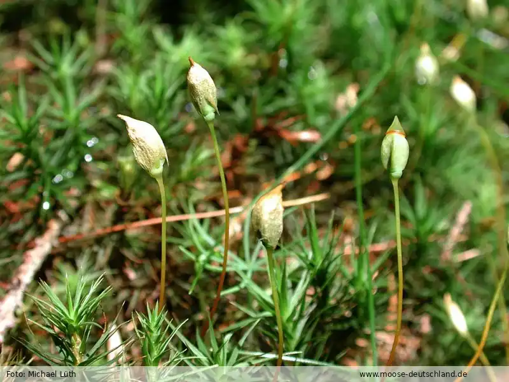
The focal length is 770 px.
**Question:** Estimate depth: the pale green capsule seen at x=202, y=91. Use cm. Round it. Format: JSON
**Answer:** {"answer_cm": 8}

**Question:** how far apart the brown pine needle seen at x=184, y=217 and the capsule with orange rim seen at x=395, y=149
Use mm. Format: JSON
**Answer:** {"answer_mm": 35}

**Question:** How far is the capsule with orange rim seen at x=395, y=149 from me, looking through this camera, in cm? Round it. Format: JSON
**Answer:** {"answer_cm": 8}

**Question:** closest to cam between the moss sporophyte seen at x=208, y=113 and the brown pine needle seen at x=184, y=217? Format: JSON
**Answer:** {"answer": "moss sporophyte"}

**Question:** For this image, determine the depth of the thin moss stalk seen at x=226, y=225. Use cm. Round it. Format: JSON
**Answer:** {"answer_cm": 9}

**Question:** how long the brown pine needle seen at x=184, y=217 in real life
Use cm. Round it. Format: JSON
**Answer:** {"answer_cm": 4}

